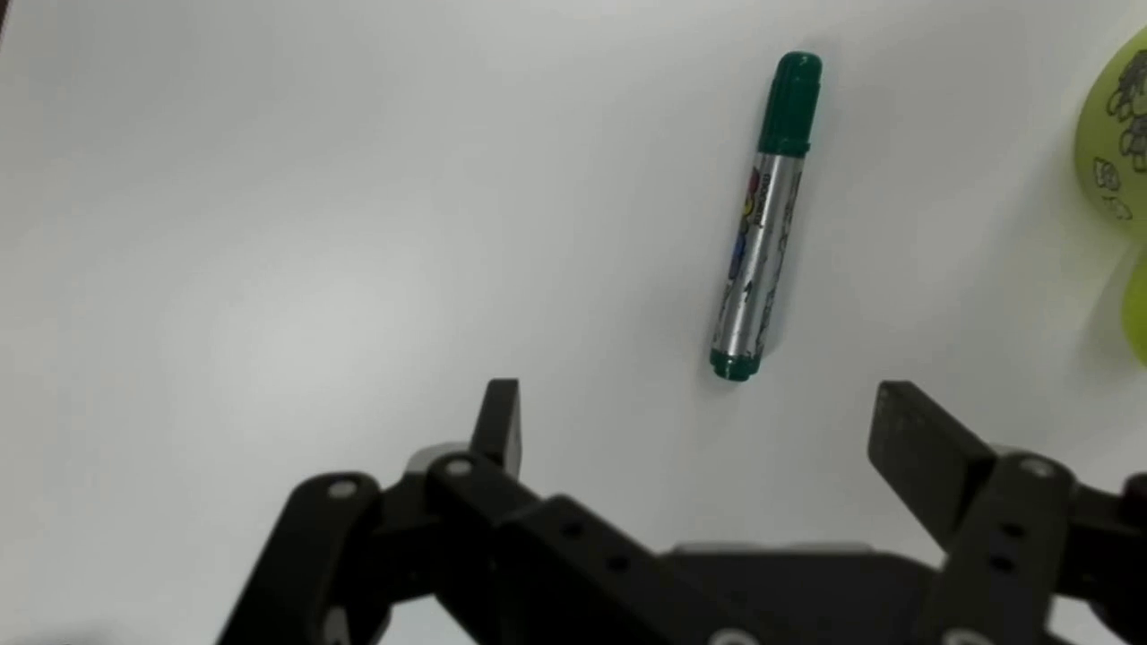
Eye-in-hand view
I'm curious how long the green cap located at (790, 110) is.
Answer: Physically, the green cap located at (790, 110) is about 0.034 meters in length.
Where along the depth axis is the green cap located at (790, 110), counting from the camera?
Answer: By my estimate, the green cap located at (790, 110) is 0.227 meters from the camera.
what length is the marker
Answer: Tip to tip, the marker measures about 0.119 meters.
